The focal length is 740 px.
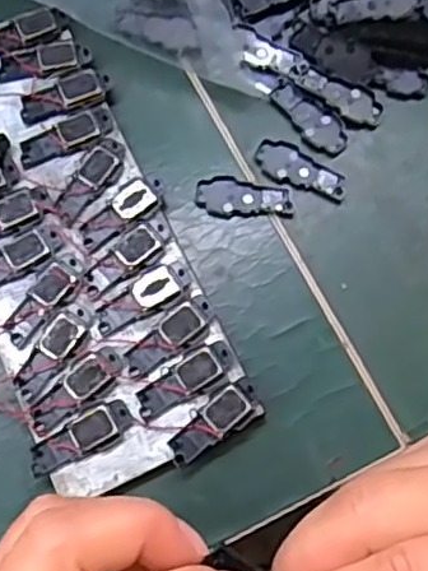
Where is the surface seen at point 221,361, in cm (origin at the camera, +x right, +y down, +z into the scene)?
(0.3, 2.8, 27.2)

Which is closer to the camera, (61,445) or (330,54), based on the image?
(61,445)

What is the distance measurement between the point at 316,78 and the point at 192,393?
0.465 feet

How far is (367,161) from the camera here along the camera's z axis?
31.0cm

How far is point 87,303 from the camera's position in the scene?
28.1 centimetres

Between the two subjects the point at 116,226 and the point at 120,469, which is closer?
the point at 120,469

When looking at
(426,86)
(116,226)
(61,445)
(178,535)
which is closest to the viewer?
(178,535)

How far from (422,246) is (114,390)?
13.4 cm

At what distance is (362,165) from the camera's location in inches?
12.16

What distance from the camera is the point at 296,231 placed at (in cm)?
30.0

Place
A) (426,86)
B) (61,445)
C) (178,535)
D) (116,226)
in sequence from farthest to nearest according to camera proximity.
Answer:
1. (426,86)
2. (116,226)
3. (61,445)
4. (178,535)

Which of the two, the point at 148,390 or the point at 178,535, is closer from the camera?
the point at 178,535

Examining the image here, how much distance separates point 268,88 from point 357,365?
12.2 centimetres

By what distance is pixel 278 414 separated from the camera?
27.6cm

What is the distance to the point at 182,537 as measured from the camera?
0.643 feet

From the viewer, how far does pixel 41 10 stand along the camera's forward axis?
1.044 ft

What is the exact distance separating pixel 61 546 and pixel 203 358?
105 millimetres

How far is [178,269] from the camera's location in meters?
0.28

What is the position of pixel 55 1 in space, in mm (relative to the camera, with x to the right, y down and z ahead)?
(-69, -122, 326)

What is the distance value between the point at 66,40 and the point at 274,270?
0.13m

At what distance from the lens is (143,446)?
267 millimetres

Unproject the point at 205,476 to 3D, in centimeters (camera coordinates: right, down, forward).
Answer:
(-0.3, 7.0, 27.0)
